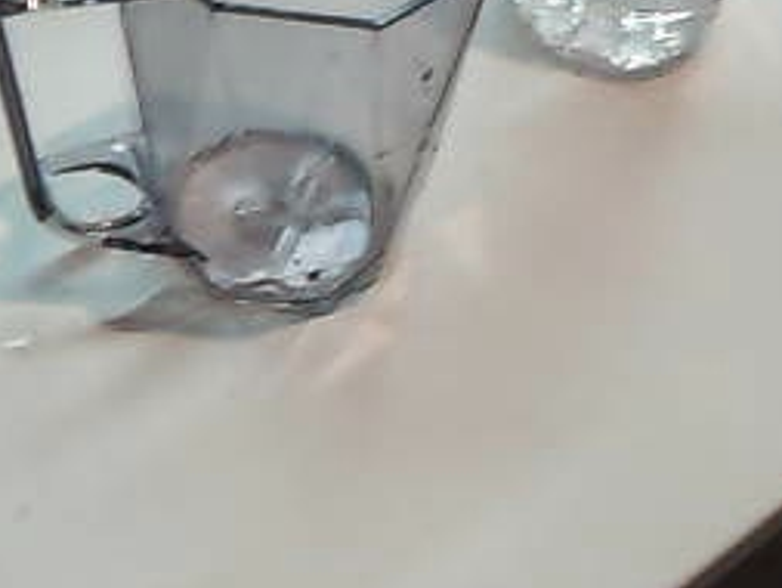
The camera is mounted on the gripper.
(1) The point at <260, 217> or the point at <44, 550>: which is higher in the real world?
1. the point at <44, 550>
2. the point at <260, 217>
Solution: 2. the point at <260, 217>
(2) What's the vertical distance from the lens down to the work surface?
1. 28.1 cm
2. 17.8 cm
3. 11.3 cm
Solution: 1. 28.1 cm
